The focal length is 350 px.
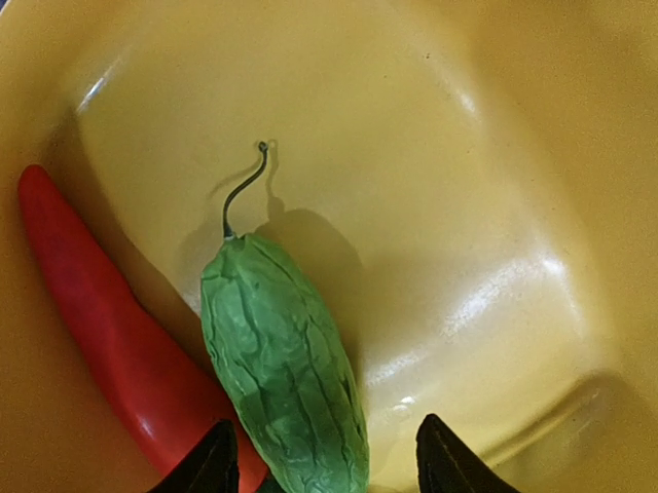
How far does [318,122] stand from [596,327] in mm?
133

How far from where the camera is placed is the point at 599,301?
10.1cm

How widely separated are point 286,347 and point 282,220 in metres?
0.048

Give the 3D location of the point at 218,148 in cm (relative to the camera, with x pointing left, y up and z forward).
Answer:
(3.7, 3.6, 12.1)

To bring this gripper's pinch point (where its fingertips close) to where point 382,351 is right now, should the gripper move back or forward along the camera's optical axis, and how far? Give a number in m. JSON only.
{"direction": "forward", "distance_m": 0.034}

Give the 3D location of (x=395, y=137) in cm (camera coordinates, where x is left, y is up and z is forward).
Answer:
(-2.5, 3.6, 11.0)

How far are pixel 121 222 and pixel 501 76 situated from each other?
151 mm

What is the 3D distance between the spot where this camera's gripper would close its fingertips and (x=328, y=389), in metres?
0.014

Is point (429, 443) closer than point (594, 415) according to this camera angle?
Yes

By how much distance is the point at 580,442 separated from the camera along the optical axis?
0.363ft

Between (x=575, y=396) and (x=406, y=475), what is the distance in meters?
0.085

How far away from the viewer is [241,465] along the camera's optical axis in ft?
0.377

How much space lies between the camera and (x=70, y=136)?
0.130 m

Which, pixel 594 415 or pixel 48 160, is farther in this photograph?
pixel 48 160

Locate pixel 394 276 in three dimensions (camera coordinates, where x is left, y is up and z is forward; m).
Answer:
(-0.026, -0.010, 0.120)

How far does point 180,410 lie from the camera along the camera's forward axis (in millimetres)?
115

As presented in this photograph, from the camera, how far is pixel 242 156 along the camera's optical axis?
4.73 inches

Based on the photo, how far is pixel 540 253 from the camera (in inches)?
4.30

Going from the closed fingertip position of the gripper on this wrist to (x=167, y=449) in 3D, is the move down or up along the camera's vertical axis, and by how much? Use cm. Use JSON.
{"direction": "down", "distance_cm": 2.3}

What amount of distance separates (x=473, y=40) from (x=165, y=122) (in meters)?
0.113

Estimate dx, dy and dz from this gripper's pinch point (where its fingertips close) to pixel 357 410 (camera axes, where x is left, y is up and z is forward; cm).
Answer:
(-0.9, 0.2, 1.1)

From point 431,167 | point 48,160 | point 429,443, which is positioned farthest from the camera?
point 48,160

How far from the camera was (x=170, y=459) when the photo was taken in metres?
0.110

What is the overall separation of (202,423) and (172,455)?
0.062 ft

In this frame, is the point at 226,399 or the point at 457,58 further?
the point at 226,399

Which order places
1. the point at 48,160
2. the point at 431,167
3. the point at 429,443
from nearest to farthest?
the point at 429,443
the point at 431,167
the point at 48,160

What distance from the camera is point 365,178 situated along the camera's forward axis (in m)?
0.115
